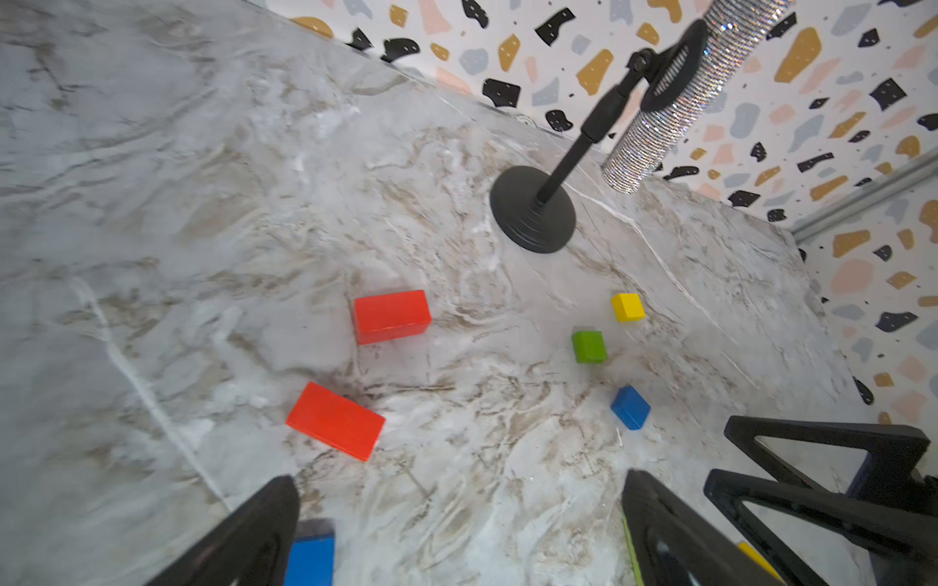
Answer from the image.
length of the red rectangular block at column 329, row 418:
60 millimetres
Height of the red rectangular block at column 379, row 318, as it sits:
29 millimetres
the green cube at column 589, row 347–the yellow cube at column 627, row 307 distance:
83 millimetres
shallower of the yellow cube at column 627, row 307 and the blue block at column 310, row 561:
The blue block
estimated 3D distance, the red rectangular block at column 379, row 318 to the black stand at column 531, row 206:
225 millimetres
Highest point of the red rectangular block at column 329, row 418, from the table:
30 millimetres
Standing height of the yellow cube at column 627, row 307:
15 millimetres
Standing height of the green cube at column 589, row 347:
16 millimetres
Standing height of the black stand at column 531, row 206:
210 millimetres
